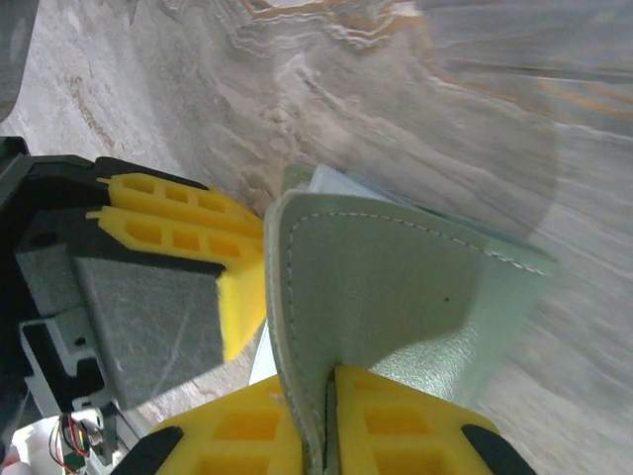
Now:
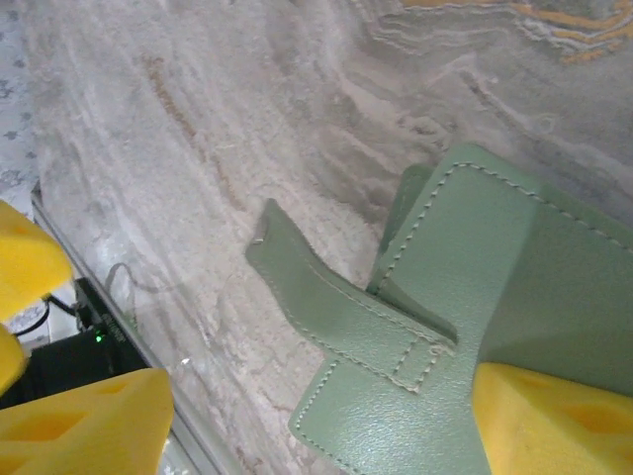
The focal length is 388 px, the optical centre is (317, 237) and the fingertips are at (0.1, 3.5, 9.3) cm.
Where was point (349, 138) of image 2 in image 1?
[228, 132]
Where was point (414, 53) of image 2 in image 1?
[264, 57]
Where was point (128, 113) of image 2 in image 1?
[57, 131]
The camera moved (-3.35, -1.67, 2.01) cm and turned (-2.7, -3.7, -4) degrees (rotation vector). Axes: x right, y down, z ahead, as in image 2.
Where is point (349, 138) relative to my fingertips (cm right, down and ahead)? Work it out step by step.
In image 1: (228, 132)
Lens distortion: small
Without the rotation = (228, 132) rotated by (2.7, 3.7, 4) degrees = (261, 108)
Disparity in x = 261 - 349 = -88 px
Pixels from centre = 261 - 317 = -56 px
Depth = (focal length * move right - pixels from centre * move ahead) / disparity = (388 * (-3.35) - (-56) * 2.01) / (-88) = (-1299.8 - (-112.56)) / (-88) = -1187.24 / (-88) = 13.5 cm
Right of the camera = (x - centre x) * depth / focal length = (349 - 317) * 13.5 / 388 = 1.1 cm
Down from the camera = (y - centre y) * depth / focal length = (138 - 237) * 13.5 / 388 = -3.4 cm
Offset = (right, down, depth) - fingertips = (1.1, -3.4, 13.5) - (0.1, 3.5, 9.3) = (1.0, -6.9, 4.2) cm
If I closed now, would that point be between the fingertips? no
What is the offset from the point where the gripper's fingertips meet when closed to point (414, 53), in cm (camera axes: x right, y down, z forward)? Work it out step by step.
In image 1: (264, 57)
Lens distortion: small
Without the rotation = (264, 57) rotated by (2.7, 3.7, 4) degrees = (302, 33)
Disparity in x = 302 - 414 = -112 px
Pixels from centre = 302 - 317 = -15 px
Depth = (focal length * move right - pixels from centre * move ahead) / disparity = (388 * (-3.35) - (-15) * 2.01) / (-112) = (-1299.8 - (-30.15)) / (-112) = -1269.65 / (-112) = 11.3 cm
Right of the camera = (x - centre x) * depth / focal length = (414 - 317) * 11.3 / 388 = 2.8 cm
Down from the camera = (y - centre y) * depth / focal length = (53 - 237) * 11.3 / 388 = -5.4 cm
Offset = (right, down, depth) - fingertips = (2.8, -5.4, 11.3) - (0.1, 3.5, 9.3) = (2.7, -8.9, 2.0) cm
If I closed now, would that point be between the fingertips? no
